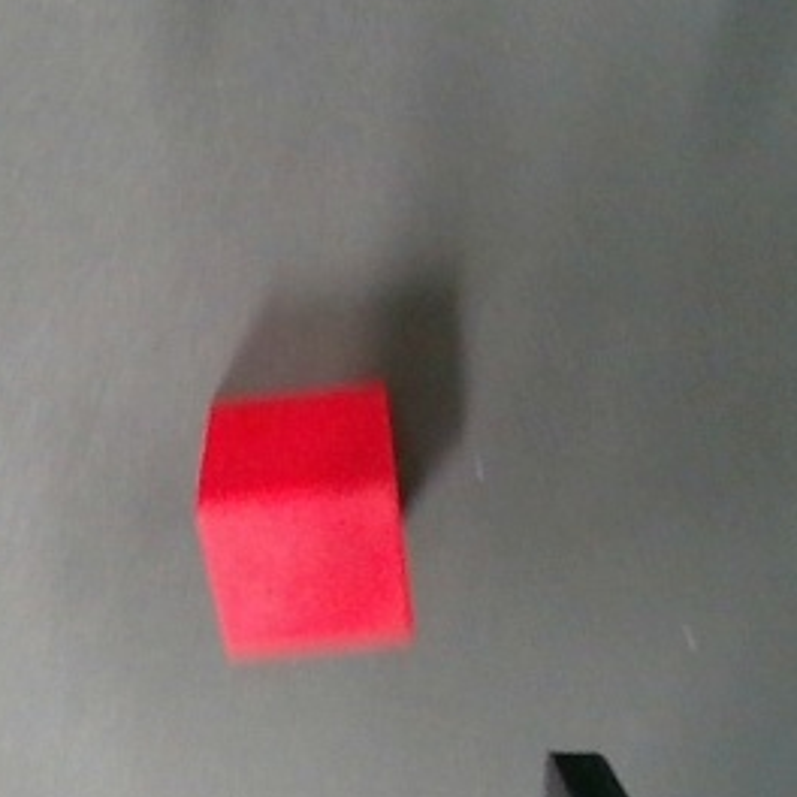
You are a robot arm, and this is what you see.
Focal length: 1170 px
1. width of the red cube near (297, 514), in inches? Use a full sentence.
The breadth of the red cube near (297, 514) is about 1.3in.
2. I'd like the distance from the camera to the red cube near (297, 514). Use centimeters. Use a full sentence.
The red cube near (297, 514) sits 19.7cm from the camera.
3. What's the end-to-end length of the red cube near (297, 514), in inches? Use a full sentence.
The longest side of the red cube near (297, 514) is approximately 1.9in.
